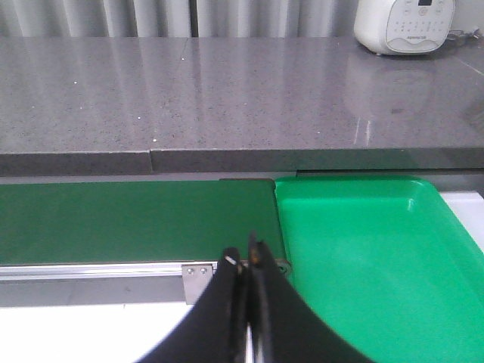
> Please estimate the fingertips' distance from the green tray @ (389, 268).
about 433 mm
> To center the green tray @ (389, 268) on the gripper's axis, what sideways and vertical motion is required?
191 mm to the right, 219 mm down
